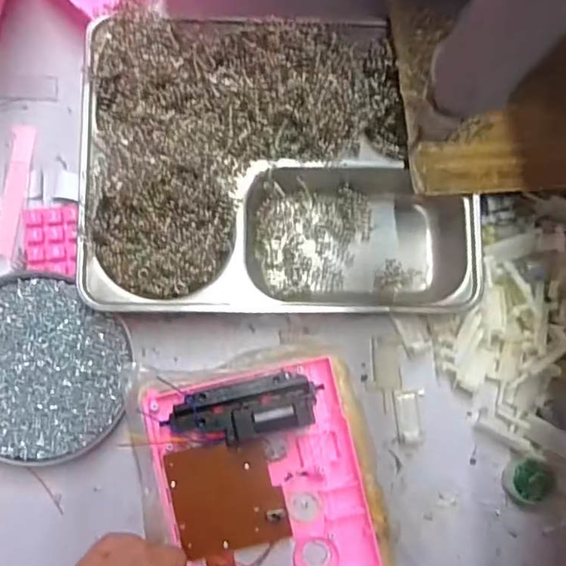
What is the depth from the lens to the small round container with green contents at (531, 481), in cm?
40.7
